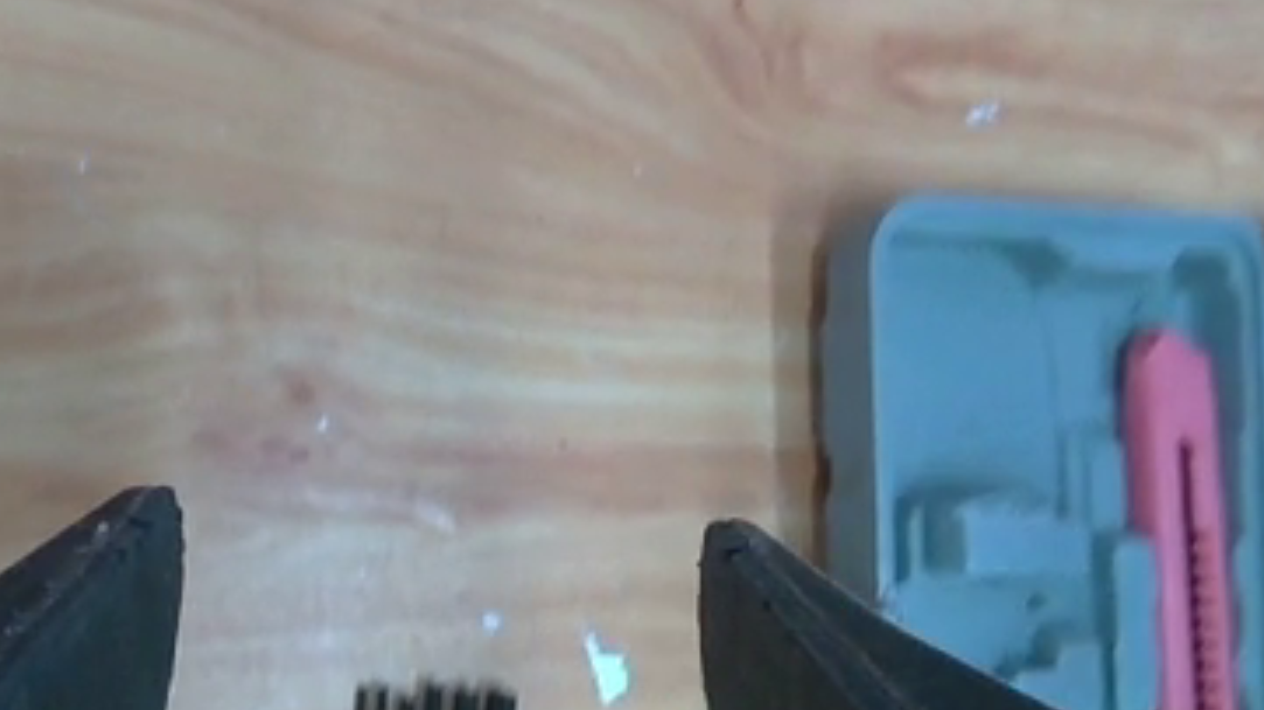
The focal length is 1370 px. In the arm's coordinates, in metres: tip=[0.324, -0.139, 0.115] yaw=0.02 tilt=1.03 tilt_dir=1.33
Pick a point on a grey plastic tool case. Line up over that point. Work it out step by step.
Grey plastic tool case: pixel (985, 320)
Going straight down, the gripper lands at: (215, 522)
Gap right in the picture ≈ 0.173 m
Gap up in the picture ≈ 0.049 m
Picture right, in the arm's axes = (cos(yaw), sin(yaw)) = (cos(0.02), sin(0.02)) = (1.000, 0.020)
Picture up, in the arm's axes = (-sin(yaw), cos(yaw)) = (-0.020, 1.000)
Move = gap right × picture right + gap up × picture up = 0.173 × (1.000, 0.020) + 0.049 × (-0.020, 1.000) = (0.172, 0.052) m
New position = tip + move = (0.324, -0.139) + (0.172, 0.052) = (0.496, -0.087) m
Length of the move = √(0.172² + 0.052²) = 0.180 m
Lined up already (within 0.02 m)? 0.180 ≥ 0.02, so no
